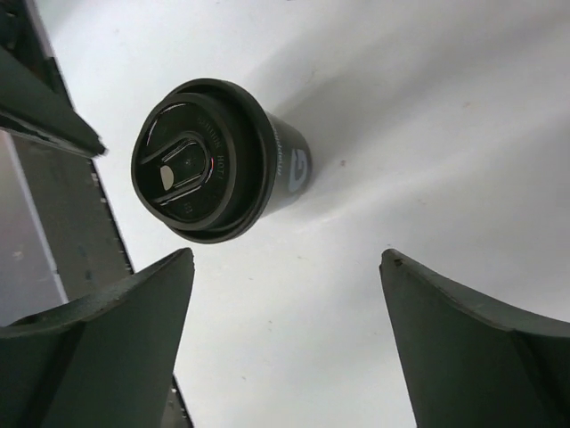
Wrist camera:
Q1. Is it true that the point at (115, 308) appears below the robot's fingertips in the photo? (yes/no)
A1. yes

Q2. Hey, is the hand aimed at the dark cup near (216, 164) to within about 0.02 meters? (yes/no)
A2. no

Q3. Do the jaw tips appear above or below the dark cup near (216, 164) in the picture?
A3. below

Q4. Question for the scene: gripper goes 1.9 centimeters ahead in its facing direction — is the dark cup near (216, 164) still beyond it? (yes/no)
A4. yes

